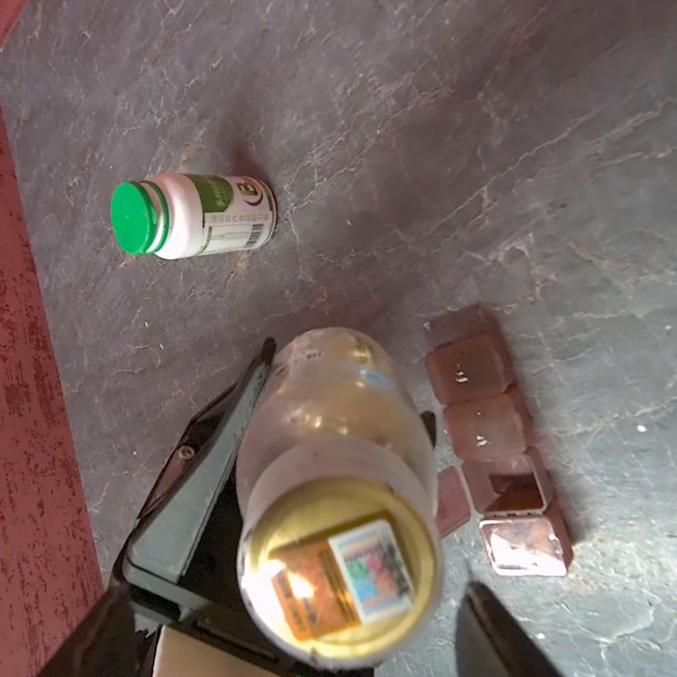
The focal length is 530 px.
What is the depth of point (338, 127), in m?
0.335
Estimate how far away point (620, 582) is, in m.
0.259
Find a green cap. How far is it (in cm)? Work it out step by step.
Location: (132, 209)
Edge pixels: (123, 183), (146, 252)
Size in pixels = sqrt((146 - 123)^2 + (252 - 183)^2) = 73 px
Actual size: about 4.0 cm
Depth = focal length * actual size / size in pixels = 530 * 4.0 / 73 = 29.0 cm
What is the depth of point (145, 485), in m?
0.571
